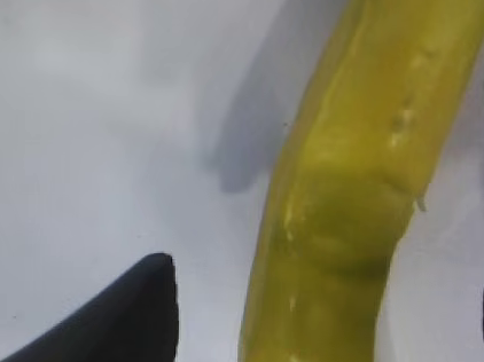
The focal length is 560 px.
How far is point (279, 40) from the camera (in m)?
0.153
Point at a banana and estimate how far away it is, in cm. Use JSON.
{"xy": [356, 165], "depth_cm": 12.1}
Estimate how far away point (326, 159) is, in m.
0.122
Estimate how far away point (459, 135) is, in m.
0.155
